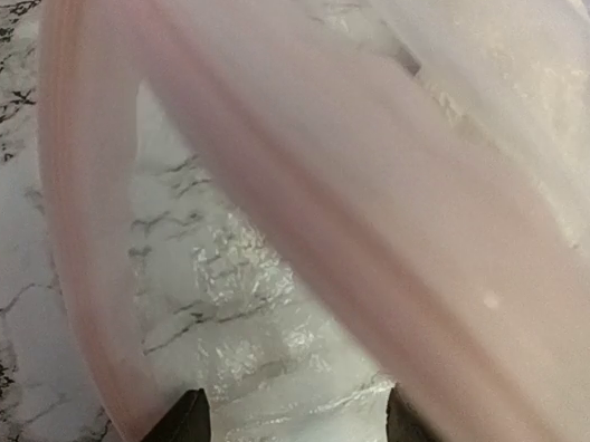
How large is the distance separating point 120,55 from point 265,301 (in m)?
0.081

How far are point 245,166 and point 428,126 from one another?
77 mm

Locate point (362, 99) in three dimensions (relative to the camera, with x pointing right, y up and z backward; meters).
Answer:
(0.024, 0.042, -0.126)

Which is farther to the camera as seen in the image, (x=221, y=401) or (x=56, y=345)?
(x=221, y=401)

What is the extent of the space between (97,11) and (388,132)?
0.103 m

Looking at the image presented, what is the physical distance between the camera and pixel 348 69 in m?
0.124

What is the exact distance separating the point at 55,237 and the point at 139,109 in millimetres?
39

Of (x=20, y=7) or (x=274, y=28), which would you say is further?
(x=274, y=28)

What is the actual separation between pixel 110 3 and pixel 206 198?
0.207 feet

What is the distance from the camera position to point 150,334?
0.296 ft

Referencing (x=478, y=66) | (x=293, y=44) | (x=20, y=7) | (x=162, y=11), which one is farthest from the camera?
(x=478, y=66)

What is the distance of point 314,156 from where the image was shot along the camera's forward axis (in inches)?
4.53

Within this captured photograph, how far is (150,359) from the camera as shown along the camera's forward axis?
90 mm

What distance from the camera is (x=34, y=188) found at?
0.075m

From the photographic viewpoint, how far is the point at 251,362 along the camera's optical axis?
0.345ft

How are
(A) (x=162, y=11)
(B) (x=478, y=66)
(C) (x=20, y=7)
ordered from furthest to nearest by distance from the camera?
(B) (x=478, y=66) → (A) (x=162, y=11) → (C) (x=20, y=7)

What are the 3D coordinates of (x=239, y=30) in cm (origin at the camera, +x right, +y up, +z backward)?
(-1.7, 5.9, -10.6)

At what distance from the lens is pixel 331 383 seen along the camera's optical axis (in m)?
0.120

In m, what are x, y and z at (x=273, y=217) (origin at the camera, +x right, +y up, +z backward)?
(-0.006, 0.001, -0.111)

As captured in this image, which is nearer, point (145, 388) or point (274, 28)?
point (145, 388)

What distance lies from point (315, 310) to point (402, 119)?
0.076 meters

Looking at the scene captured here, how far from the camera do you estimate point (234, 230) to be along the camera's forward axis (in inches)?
4.04

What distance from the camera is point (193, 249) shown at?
0.097m
